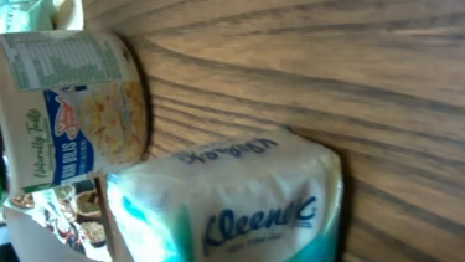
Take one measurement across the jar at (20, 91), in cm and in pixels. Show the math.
True size ≈ 6.0 cm
Edges: (8, 34), (41, 188)
Size in the image = sqrt((41 - 8)^2 + (188 - 34)^2) = 157 px
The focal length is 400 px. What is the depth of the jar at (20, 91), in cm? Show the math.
Depth = focal length * true size / size in the image = 400 * 6.0 / 157 = 15.3 cm
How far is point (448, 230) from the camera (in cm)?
7.9
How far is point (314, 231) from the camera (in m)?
0.09
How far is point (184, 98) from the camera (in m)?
0.15
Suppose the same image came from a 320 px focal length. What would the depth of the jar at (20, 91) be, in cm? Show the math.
Depth = focal length * true size / size in the image = 320 * 6.0 / 157 = 12.2 cm
